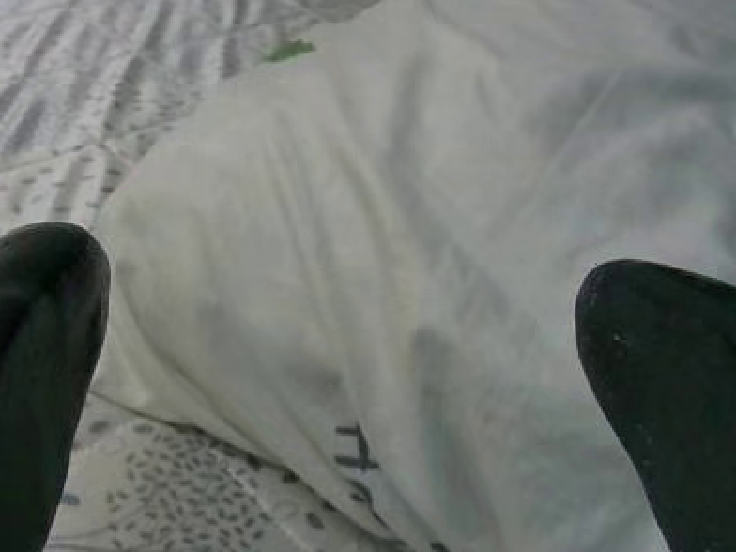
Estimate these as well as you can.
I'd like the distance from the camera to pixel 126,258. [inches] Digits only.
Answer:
13
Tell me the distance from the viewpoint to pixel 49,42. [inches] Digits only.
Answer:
23
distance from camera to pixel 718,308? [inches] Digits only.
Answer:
3
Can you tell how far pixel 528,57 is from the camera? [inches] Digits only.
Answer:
13
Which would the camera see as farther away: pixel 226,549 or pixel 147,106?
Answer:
pixel 147,106
